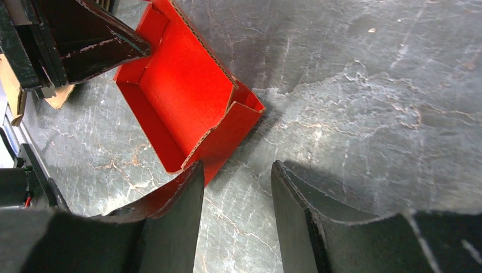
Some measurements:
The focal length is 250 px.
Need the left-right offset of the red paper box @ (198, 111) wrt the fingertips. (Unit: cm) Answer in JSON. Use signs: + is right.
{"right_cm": -3.2}
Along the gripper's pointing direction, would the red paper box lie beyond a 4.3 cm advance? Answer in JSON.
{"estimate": true}
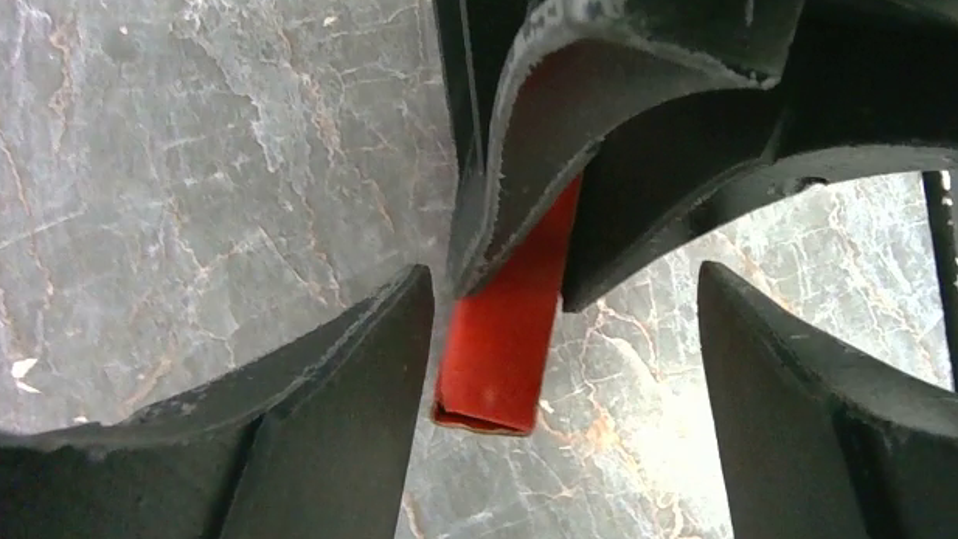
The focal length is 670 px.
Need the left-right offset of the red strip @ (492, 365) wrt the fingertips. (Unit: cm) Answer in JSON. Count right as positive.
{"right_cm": -1.7}
